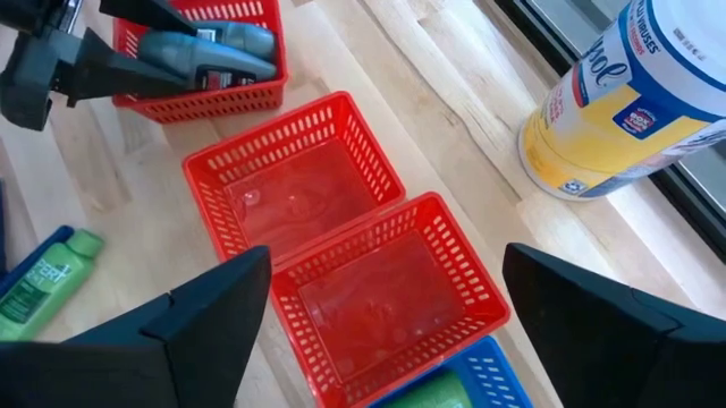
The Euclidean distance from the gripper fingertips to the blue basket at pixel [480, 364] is 228 mm.
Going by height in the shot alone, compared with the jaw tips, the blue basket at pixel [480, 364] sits lower.
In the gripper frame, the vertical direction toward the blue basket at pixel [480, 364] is down.
